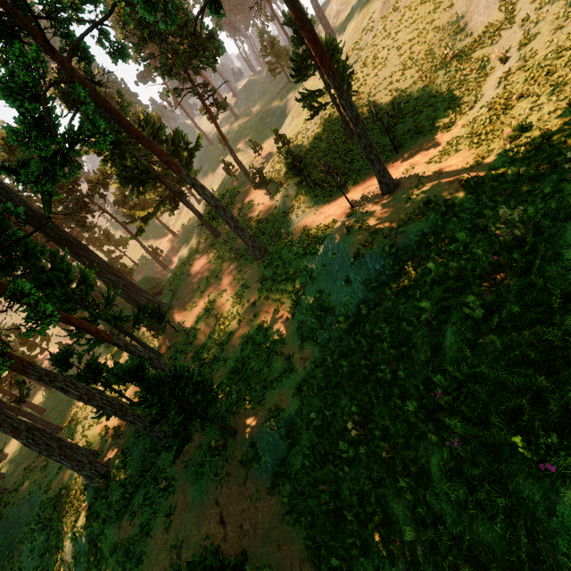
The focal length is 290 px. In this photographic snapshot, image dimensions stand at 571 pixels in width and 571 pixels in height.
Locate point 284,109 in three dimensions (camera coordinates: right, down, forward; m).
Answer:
(-0.21, -28.27, 45.81)

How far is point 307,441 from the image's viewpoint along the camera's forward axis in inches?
423

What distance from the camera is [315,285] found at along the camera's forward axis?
15438 millimetres

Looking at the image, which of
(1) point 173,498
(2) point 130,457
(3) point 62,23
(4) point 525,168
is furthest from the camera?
(3) point 62,23

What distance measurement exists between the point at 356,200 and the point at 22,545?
32261 millimetres

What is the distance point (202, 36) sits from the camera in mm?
28641

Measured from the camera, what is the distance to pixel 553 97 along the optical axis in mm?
10047

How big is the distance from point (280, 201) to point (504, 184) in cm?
1908

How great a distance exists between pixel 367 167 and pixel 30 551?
1225 inches

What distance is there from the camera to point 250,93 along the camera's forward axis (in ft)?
234

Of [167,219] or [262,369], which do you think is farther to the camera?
[167,219]

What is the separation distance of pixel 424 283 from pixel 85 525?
65.2ft

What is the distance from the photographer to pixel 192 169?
27688 millimetres

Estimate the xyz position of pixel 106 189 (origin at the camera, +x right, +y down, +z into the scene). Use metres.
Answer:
(-24.06, -12.90, 38.41)

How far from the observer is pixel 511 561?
3145 mm

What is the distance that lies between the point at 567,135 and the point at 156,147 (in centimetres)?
2056

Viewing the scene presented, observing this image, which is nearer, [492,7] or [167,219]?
[492,7]

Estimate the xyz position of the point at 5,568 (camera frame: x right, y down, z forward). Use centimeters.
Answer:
(-1880, 1904, 1919)

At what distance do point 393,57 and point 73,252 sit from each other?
2966 centimetres

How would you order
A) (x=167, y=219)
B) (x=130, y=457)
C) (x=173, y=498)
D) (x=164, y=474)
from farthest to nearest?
(x=167, y=219) → (x=130, y=457) → (x=164, y=474) → (x=173, y=498)

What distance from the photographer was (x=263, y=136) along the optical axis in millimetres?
49000

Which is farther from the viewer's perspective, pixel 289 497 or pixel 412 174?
pixel 412 174

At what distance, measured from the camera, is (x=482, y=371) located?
14.5ft
